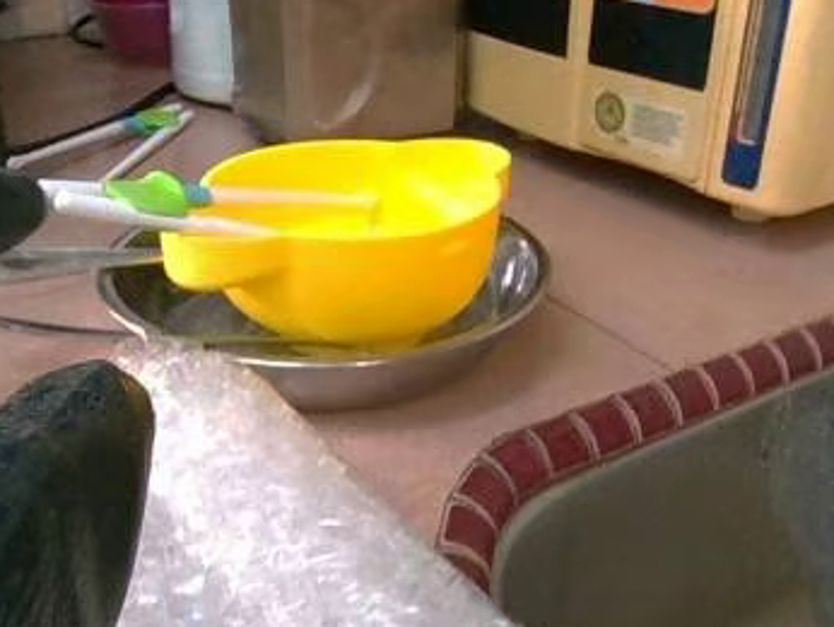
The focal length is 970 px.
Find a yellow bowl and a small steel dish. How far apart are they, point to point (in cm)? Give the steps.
Yellow bowl: at (377, 276), depth ~ 30.8 cm
Small steel dish: at (312, 377), depth ~ 30.9 cm
Offset across the image ~ 3.8 cm
Depth offset = 30.9 - 30.8 = 0.1 cm
Total distance = sqrt(offset across the image**2 + depth offset**2) = sqrt(3.8**2 + 0.1**2) = 3.8 cm
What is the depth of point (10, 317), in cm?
38.0
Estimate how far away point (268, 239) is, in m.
0.300
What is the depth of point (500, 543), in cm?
28.2
